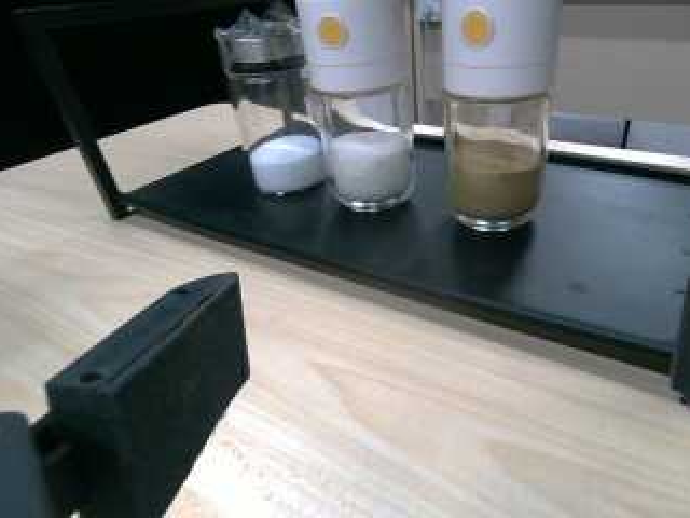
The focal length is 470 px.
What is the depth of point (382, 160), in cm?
29.1
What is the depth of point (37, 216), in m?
0.36
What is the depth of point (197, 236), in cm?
32.2
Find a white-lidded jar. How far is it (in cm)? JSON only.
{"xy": [354, 31], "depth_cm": 24.6}
